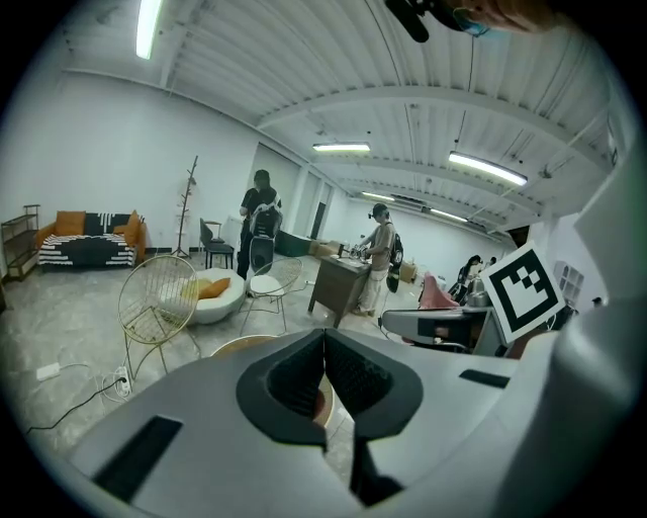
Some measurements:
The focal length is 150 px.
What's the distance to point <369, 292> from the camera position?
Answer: ~200.6 centimetres.
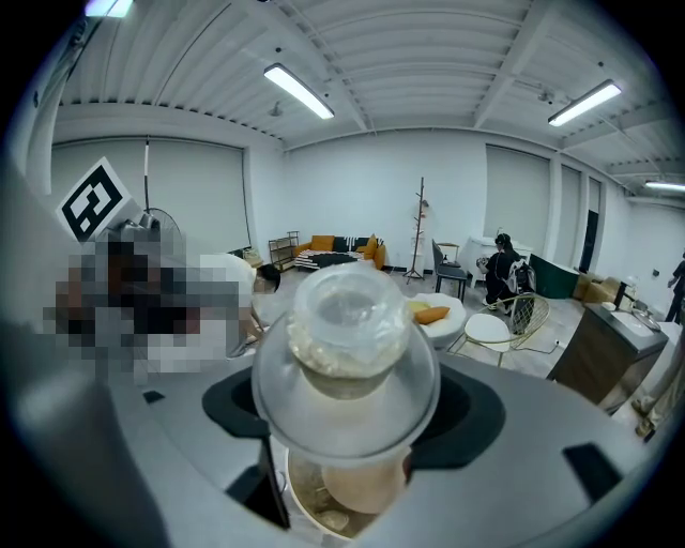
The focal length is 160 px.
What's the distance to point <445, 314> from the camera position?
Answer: ~121.0 centimetres.
